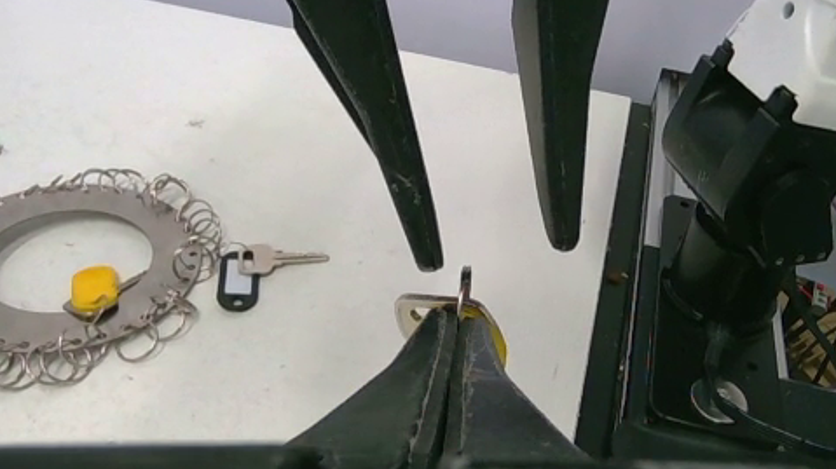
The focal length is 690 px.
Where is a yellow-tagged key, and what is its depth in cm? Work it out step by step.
Location: (95, 286)
Endpoints: (72, 289), (119, 289)
Size in the image = 119 - 72 = 47 px
Real size ≈ 2.5 cm
Distance from the camera = focal length · real size / size in the image = 690 · 2.5 / 47 = 36.7 cm
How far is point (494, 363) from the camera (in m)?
0.113
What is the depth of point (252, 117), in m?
0.529
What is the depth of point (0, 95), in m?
0.519
